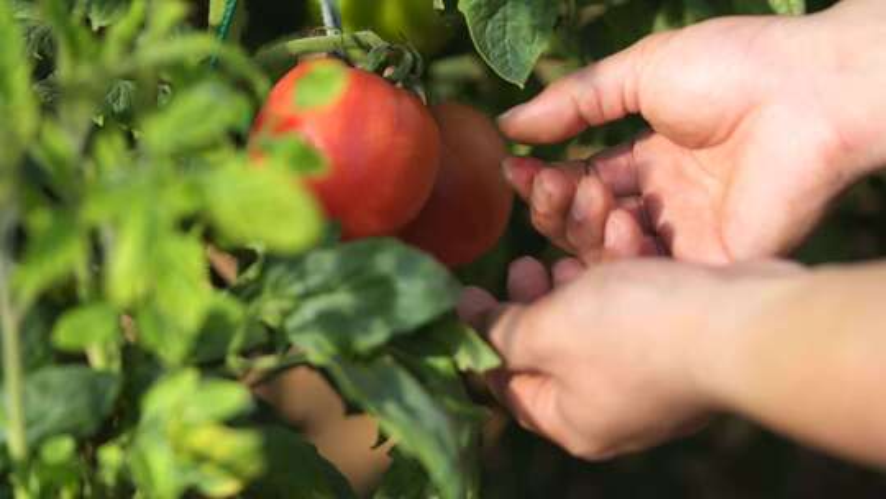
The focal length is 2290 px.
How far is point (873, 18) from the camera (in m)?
1.115
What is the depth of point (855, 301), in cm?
82.8
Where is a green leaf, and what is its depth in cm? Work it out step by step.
Position in the image: (360, 296)
Edges: (273, 304), (456, 283)
Size in pixels = √((456 − 273)² + (304 − 283)²) = 184 px
Actual size ≈ 7.0 cm
Distance = focal length × actual size / size in pixels = 2290 × 7.0 / 184 = 87.1 cm
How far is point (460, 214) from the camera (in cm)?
104.9
